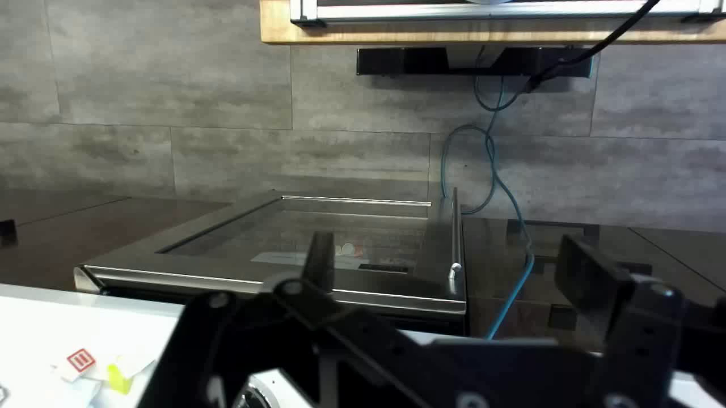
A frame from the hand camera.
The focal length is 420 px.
Input: How far is point x=539, y=42 from me, looking through this camera?
[1] 10 inches
[2] 21 inches
Output: [2]
Input: Along the viewing direction, how far away is point x=540, y=268?
[1] 61 inches
[2] 32 inches
[3] 17 inches
Output: [2]
Input: From the camera's viewpoint, is the red-framed cube located at x=80, y=360 closer in than point x=70, y=40?
[1] No
[2] Yes
Output: [2]
Input: distance from camera to point x=98, y=131?
[1] 20 inches
[2] 29 inches
[3] 42 inches
[4] 61 inches
Output: [4]
Input: Distance, the red-framed cube located at x=80, y=360 to point x=319, y=282?
[1] 26 inches
[2] 37 inches
Output: [1]
Input: Please give distance of point x=21, y=142 from the white table located at x=85, y=317.
[1] 56 inches
[2] 28 inches
Output: [1]
